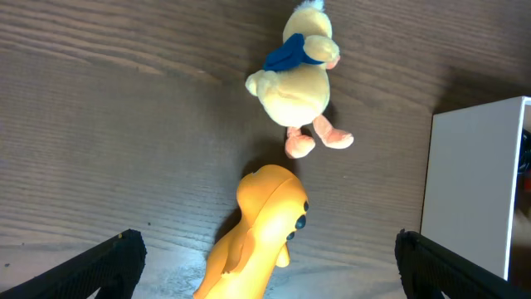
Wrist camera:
Question: What's the forward offset of the soft toy located at (290, 86) from the fingertips along the tool axis in cm? Leave out the unit.
Answer: 16.5

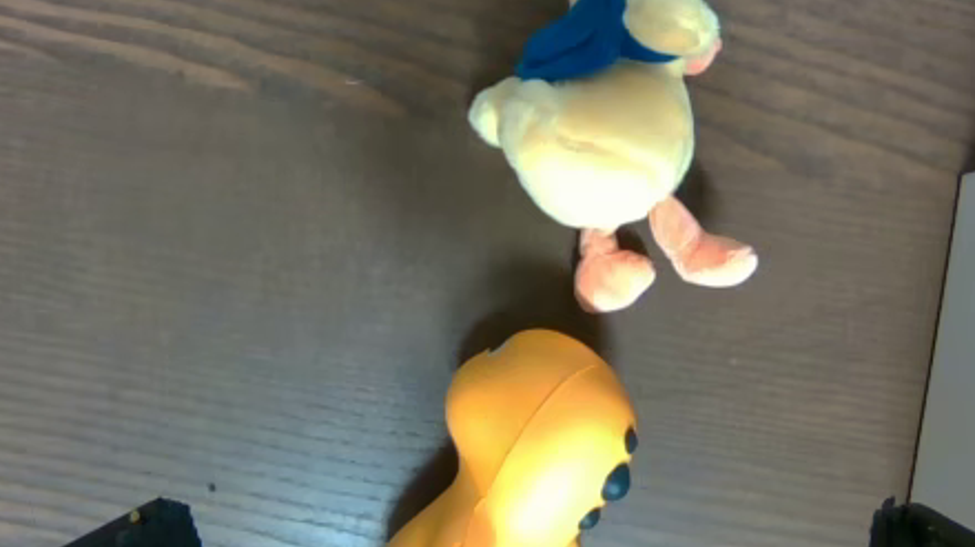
Question: What's the forward offset of the soft toy located at (583, 118) from the fingertips along the tool axis in cm? Leave out the unit.
Answer: 16.5

